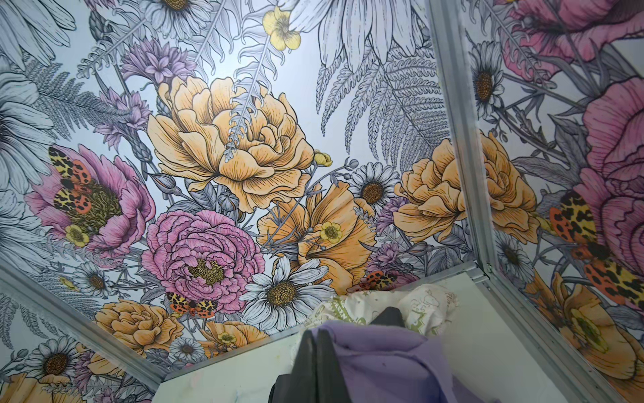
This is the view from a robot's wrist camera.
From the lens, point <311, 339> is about 9 centimetres away.
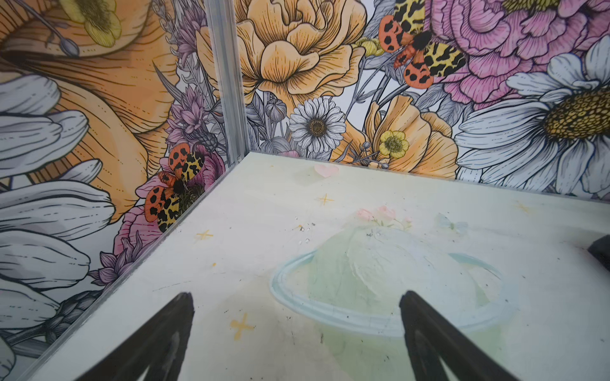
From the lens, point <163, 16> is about 31 centimetres away.
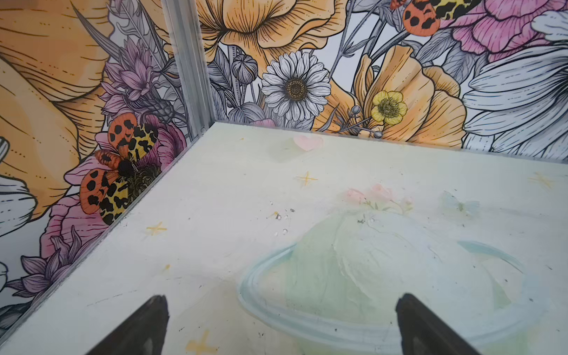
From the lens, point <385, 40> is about 36 centimetres away.
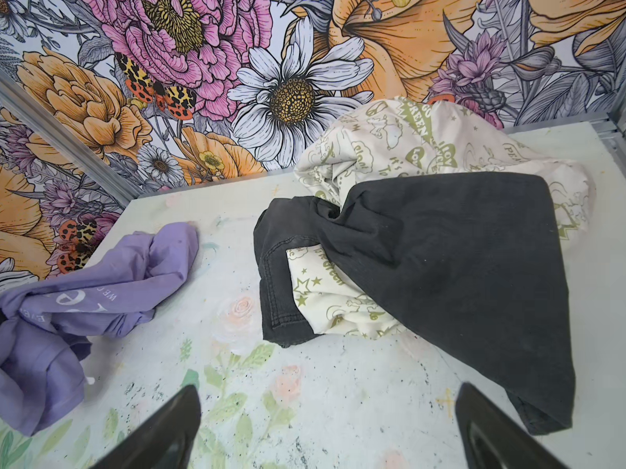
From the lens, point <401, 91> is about 49 centimetres away.
